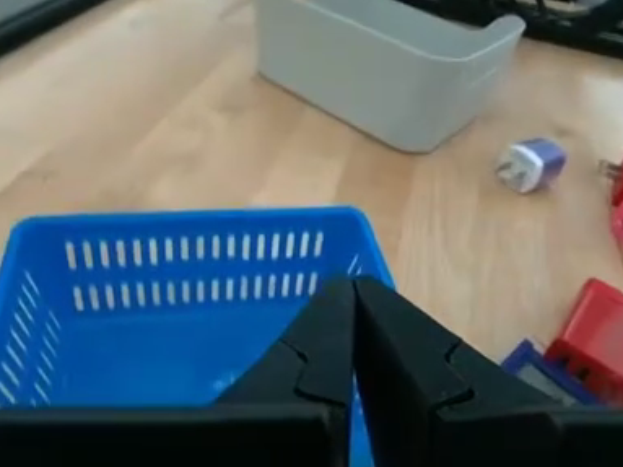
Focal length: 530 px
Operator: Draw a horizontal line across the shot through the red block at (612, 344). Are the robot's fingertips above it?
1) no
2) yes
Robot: 2
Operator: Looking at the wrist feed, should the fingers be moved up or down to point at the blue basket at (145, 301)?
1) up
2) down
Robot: 2
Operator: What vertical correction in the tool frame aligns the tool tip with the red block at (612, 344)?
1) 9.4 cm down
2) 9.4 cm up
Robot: 1
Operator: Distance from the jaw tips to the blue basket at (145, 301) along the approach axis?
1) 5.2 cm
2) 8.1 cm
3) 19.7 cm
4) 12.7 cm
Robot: 4
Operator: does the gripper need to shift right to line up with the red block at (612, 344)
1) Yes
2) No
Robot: 1
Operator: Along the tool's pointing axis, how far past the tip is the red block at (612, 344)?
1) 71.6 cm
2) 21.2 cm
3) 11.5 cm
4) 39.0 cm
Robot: 3
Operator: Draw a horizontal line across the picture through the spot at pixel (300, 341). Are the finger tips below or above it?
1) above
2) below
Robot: 1
